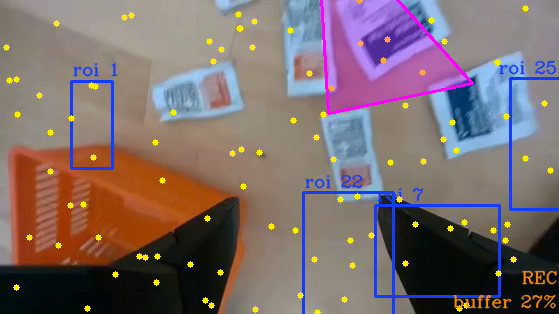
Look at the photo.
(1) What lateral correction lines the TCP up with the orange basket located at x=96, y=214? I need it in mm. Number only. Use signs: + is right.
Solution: -173
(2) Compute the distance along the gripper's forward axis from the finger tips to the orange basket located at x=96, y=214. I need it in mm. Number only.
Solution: 119
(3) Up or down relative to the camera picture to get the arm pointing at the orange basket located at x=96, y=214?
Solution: down
